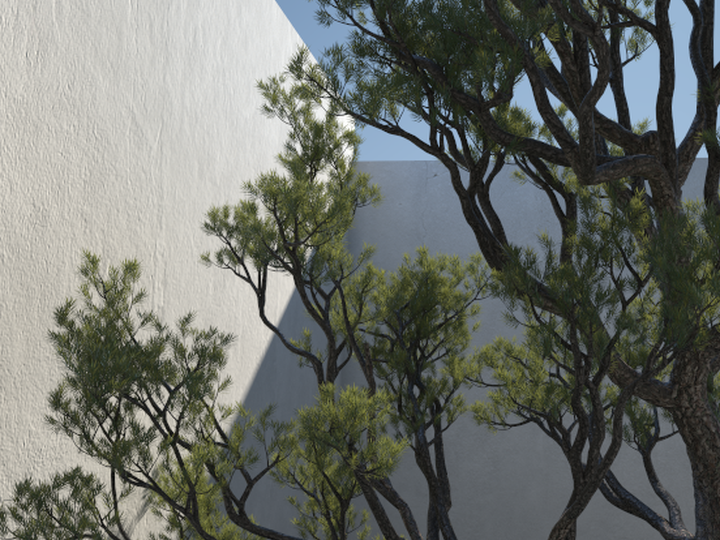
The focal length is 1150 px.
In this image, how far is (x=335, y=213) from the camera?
2.64 metres

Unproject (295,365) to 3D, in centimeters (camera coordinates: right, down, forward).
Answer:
(-30, 45, 539)

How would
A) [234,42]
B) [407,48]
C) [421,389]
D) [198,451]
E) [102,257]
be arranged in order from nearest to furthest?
1. [198,451]
2. [407,48]
3. [102,257]
4. [421,389]
5. [234,42]

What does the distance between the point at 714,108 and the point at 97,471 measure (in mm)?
1899

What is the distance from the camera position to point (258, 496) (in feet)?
15.8

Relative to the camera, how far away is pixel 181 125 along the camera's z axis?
12.9 ft

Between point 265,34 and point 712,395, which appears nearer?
point 712,395

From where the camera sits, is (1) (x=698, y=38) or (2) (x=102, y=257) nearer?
(1) (x=698, y=38)

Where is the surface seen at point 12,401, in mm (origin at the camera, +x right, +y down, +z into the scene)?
(-853, 319, 2787)

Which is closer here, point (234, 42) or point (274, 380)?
point (234, 42)

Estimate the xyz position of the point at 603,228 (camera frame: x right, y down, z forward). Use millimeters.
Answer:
(569, -93, 2758)

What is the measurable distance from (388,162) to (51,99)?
362 centimetres

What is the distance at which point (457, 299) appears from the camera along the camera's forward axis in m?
3.82

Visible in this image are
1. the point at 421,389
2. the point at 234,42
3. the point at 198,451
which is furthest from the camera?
the point at 234,42

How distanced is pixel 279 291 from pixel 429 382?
1548mm

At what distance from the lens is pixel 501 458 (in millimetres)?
6096

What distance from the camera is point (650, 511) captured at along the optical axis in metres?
3.50

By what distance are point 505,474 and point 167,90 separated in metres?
3.14

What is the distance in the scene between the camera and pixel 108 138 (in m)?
3.36

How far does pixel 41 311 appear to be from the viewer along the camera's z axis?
116 inches

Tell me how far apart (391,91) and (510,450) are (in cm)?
379

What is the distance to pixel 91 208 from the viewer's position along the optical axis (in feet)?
10.6

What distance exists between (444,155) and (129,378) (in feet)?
3.00
